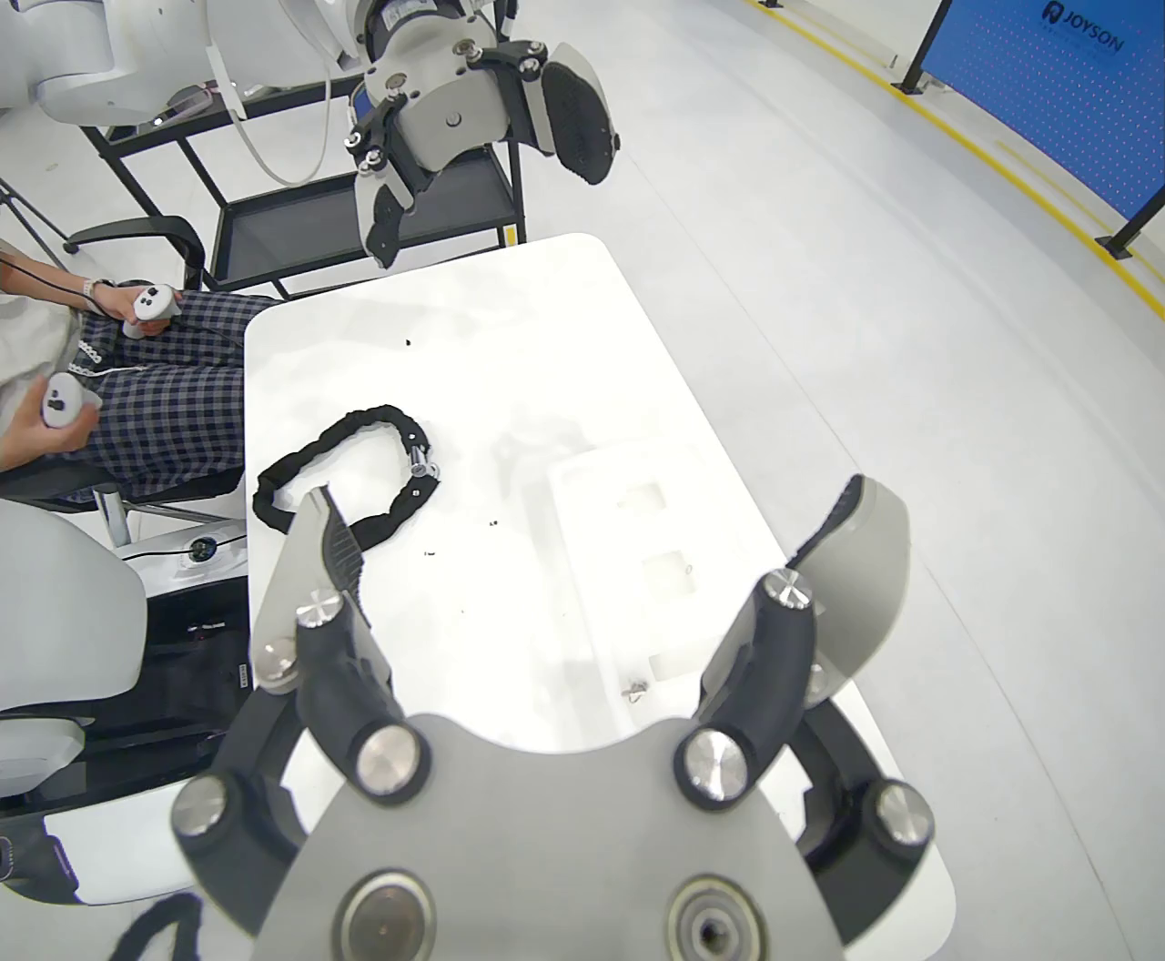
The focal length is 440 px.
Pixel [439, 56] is 41 cm above the table.
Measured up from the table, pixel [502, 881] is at 44 cm.
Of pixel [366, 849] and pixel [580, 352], pixel [580, 352] is lower.
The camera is 50 cm above the table.
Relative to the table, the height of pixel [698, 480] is 3 cm.
